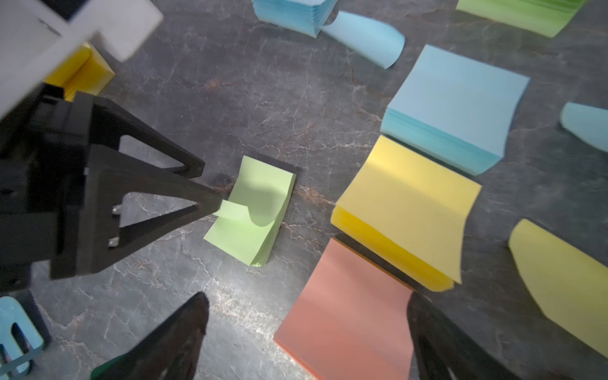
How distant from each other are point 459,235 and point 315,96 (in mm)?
155

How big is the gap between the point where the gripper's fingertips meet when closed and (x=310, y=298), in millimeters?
56

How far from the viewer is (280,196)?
0.181 m

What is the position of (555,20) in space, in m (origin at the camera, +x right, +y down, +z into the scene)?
(0.191, -0.117, 0.162)

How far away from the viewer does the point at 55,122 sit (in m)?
0.105

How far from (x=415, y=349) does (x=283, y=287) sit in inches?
4.13

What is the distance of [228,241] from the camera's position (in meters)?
0.168

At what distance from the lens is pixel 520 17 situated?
17.1 cm

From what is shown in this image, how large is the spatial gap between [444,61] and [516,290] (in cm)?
16.1

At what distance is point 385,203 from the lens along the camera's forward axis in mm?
145

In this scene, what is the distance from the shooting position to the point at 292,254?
17.5 centimetres

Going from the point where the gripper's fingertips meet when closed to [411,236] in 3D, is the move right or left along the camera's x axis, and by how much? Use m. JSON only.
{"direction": "right", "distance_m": 0.065}

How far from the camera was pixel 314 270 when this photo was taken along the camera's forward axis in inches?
6.21

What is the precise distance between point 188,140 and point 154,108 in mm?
68

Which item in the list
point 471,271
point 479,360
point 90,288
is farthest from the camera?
point 90,288

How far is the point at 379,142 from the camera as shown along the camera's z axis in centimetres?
16.7

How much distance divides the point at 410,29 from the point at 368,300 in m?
0.220

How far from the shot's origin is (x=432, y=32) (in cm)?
19.1

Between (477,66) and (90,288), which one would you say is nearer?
(477,66)

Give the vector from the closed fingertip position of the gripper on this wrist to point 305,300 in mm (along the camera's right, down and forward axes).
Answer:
(0, 23, 50)

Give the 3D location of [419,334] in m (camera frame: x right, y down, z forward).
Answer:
(0.046, 0.057, 0.087)

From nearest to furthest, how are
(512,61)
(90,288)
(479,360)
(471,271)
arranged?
(479,360)
(471,271)
(512,61)
(90,288)

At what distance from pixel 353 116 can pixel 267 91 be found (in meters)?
0.090

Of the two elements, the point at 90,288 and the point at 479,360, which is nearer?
the point at 479,360

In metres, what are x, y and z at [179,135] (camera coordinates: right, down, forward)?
(-0.135, -0.050, 0.229)

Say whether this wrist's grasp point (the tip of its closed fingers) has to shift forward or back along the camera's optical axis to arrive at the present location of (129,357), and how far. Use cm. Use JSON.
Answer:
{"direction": "back", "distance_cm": 3.4}

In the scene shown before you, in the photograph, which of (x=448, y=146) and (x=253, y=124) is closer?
(x=448, y=146)
